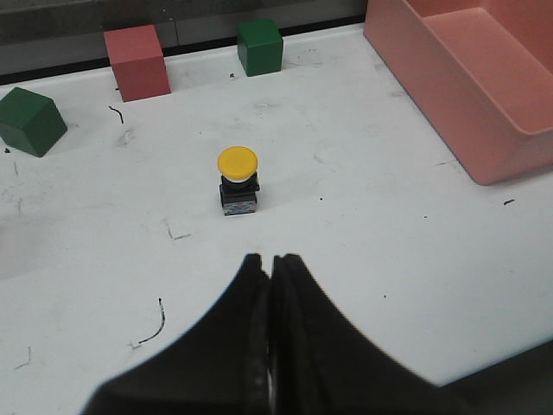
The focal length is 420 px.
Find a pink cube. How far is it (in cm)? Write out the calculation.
Location: (136, 60)
Endpoints: (112, 67), (163, 57)
Size in the image = sqrt((163 - 112)**2 + (67 - 57)**2) = 52 px
Real size ~ 5.7 cm
Depth = focal length * real size / size in the image = 420 * 5.7 / 52 = 46.0 cm
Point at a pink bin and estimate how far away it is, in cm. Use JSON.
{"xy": [471, 60], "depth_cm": 60.5}
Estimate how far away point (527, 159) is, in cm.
45.5
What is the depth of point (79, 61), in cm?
55.4
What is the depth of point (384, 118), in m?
0.538
